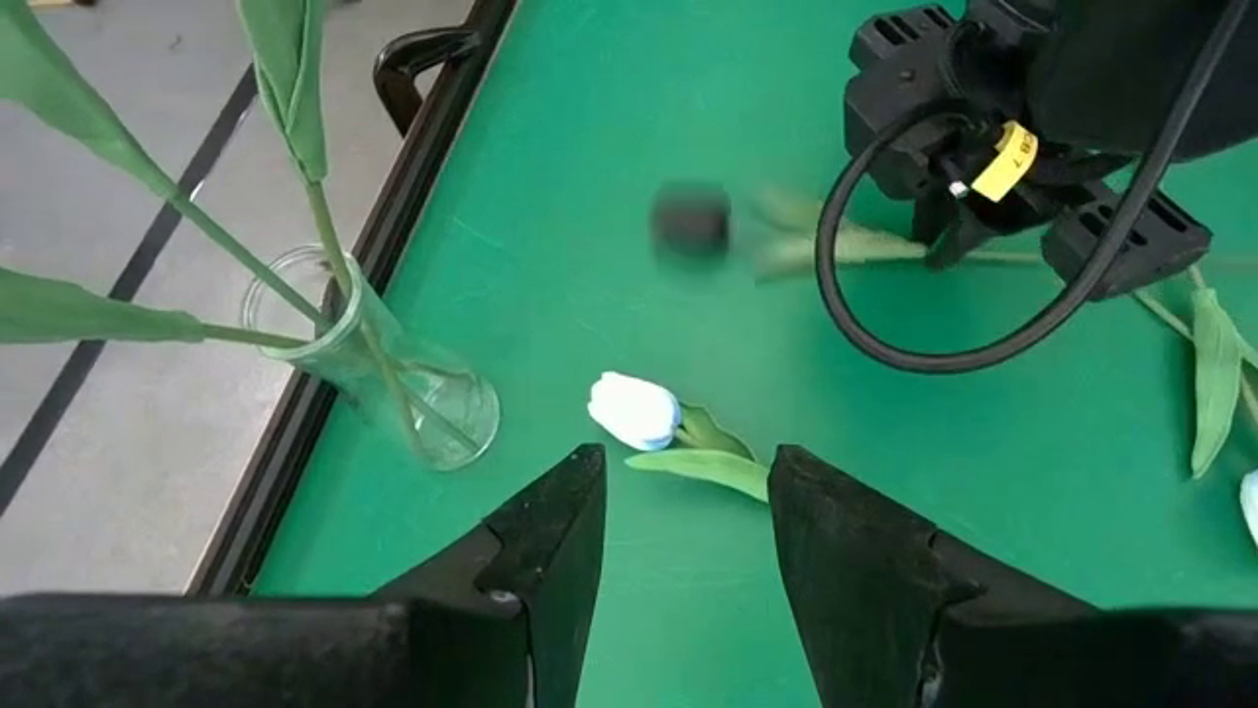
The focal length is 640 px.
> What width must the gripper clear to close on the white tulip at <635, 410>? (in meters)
0.033
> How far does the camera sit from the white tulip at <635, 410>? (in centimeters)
32.7
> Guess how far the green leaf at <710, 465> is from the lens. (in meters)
0.310
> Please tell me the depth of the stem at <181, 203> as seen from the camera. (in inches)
8.4
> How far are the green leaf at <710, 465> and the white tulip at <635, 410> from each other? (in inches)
1.9
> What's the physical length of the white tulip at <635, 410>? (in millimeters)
48
